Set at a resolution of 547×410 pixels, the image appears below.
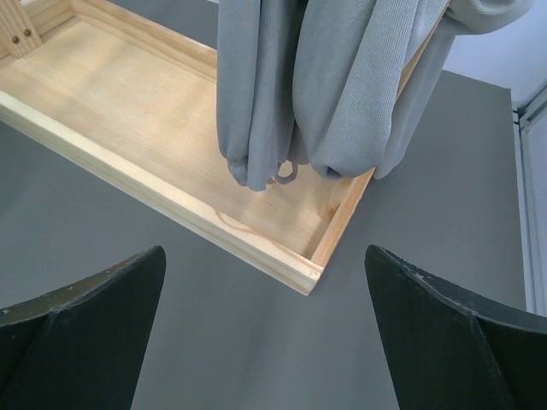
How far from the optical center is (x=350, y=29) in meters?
0.17

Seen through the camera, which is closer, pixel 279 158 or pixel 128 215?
pixel 279 158

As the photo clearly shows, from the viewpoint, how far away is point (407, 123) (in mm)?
342

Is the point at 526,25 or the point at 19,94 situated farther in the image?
the point at 526,25

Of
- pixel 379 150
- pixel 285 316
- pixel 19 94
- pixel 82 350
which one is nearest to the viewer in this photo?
pixel 82 350

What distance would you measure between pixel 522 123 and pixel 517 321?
66.5 centimetres

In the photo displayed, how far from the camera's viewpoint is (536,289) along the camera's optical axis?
16.72 inches

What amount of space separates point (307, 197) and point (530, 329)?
367 millimetres

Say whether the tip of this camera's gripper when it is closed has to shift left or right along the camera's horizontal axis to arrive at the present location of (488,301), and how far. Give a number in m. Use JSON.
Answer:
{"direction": "right", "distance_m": 0.061}

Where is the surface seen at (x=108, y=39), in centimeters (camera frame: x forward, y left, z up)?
(54.1, 26.8, 27.5)

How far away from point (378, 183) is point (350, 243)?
4.04 inches

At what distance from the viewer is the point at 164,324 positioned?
0.34 meters

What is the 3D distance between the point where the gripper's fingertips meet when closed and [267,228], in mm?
250

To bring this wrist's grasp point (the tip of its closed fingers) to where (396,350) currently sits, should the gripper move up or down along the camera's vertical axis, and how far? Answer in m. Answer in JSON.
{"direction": "down", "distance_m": 0.029}

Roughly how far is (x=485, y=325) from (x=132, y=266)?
10.3cm

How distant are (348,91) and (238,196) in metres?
0.25

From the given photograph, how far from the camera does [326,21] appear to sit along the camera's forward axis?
172 millimetres

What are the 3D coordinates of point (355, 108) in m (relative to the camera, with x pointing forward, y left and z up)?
(0.191, -0.047, 0.057)

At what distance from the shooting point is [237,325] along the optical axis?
0.34 metres

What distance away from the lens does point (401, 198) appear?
0.45 metres

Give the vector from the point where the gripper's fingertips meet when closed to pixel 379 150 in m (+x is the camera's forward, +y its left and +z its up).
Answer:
(0.052, -0.068, 0.054)

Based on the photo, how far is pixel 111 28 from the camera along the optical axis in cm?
53.9

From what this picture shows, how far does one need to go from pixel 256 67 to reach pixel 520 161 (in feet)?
1.68

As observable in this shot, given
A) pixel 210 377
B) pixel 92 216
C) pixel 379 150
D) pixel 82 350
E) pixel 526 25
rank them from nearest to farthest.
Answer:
pixel 82 350 < pixel 379 150 < pixel 210 377 < pixel 92 216 < pixel 526 25

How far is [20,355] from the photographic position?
0.206 ft

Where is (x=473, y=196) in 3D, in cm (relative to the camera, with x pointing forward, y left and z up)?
(45.9, -27.6, 1.5)
